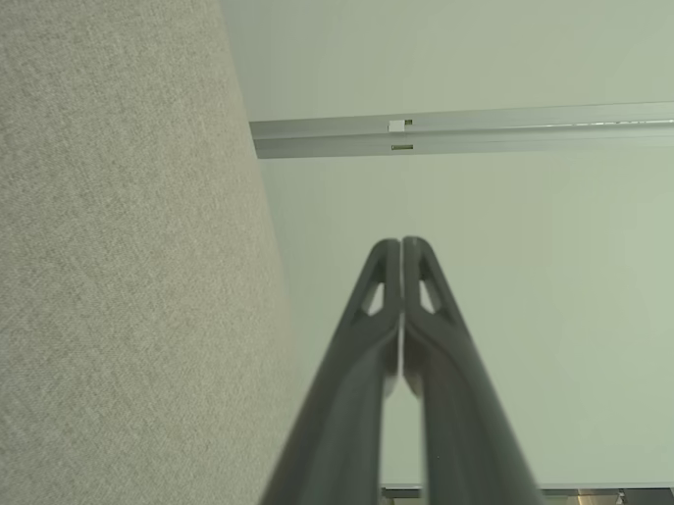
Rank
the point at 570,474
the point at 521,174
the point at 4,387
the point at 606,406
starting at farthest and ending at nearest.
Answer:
the point at 570,474 → the point at 606,406 → the point at 521,174 → the point at 4,387

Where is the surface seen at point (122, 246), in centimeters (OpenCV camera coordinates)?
(-10.2, -0.4, 24.0)

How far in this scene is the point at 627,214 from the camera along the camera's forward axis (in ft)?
2.337

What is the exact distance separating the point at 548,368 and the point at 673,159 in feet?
1.574

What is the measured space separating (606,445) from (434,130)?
2.765 feet

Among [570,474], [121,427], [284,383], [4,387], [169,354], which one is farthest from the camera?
[570,474]

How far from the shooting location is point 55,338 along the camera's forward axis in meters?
0.201

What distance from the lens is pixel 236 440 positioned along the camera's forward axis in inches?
14.64

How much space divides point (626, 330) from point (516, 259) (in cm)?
26.8

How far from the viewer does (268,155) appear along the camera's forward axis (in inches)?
31.31

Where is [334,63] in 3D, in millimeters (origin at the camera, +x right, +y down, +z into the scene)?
(-2, -277, 681)

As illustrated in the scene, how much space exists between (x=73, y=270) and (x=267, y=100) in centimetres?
58.3

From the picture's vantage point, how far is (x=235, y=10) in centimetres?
66.6

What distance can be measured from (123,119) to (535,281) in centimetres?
75.5

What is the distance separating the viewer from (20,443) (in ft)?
0.611

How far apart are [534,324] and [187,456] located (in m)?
0.746

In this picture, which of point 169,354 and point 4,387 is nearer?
point 4,387

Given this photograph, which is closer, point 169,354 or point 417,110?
point 169,354

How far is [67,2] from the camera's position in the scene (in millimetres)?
200

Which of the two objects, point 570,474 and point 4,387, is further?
point 570,474

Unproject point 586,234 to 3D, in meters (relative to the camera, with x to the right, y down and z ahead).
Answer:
(0.414, -0.030, 0.749)

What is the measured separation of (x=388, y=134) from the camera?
2.374 ft

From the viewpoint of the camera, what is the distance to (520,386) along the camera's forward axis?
98.4 centimetres
